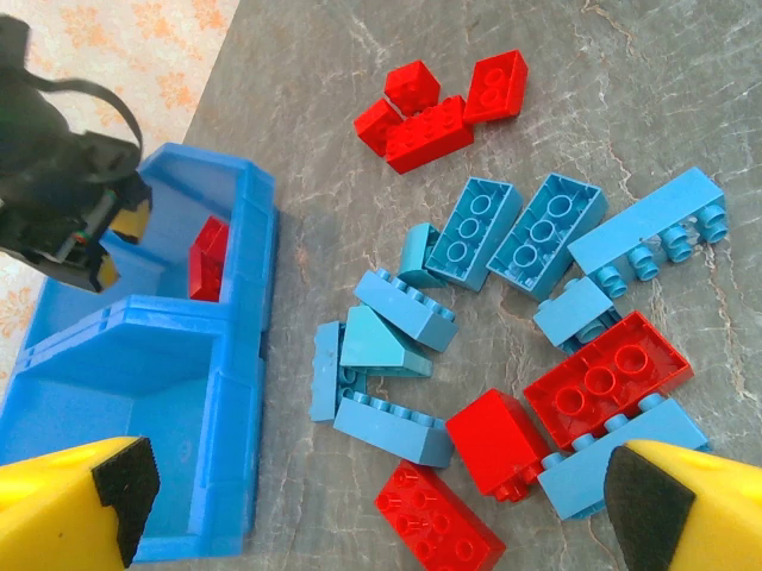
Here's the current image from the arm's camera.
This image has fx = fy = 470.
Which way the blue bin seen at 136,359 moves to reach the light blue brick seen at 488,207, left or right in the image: right.
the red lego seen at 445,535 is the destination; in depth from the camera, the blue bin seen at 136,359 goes closer
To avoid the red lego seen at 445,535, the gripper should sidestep left.
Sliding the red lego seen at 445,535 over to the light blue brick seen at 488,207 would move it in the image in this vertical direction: up.
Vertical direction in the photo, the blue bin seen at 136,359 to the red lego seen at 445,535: down.
